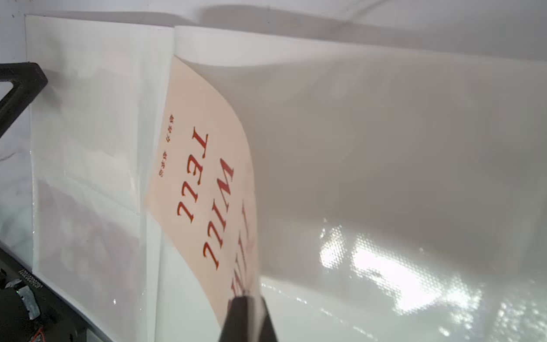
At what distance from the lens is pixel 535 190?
0.114m

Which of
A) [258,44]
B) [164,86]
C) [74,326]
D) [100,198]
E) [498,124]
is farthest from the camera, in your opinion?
[74,326]

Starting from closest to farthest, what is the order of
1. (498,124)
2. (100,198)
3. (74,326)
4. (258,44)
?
(498,124) → (258,44) → (100,198) → (74,326)

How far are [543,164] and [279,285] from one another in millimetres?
122

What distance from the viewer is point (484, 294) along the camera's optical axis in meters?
0.128

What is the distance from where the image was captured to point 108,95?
18.9cm

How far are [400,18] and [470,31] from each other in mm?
25

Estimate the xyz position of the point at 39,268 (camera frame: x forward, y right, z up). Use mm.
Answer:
(285, -241, -93)

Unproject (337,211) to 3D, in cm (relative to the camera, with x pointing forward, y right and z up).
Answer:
(14.3, 2.9, -1.7)

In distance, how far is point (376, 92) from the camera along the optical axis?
125mm

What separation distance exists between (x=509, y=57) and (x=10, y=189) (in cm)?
43.7

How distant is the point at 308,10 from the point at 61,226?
0.268m

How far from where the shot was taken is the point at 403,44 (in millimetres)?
122

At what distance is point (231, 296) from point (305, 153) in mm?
70

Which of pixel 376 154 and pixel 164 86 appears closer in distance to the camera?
pixel 376 154

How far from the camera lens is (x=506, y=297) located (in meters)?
0.125

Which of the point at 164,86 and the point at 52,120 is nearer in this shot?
the point at 164,86

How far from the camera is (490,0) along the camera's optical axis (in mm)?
110

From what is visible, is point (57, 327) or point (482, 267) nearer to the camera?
point (482, 267)

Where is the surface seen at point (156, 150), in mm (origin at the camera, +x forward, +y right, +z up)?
(175, -73, 12)

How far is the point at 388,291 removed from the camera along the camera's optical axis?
142 mm

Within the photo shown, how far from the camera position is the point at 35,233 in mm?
281

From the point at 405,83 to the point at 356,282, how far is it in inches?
3.42
